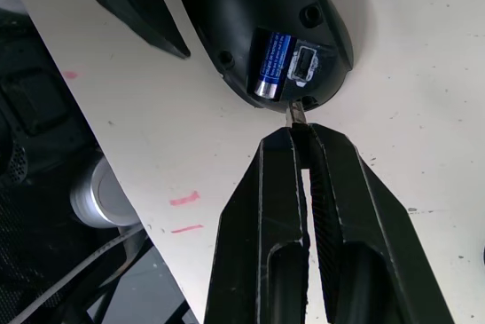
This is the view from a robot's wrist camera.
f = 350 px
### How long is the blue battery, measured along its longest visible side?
2.8 cm

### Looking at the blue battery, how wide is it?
1.1 cm

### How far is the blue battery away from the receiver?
2.6 cm

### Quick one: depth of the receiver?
13.4 cm

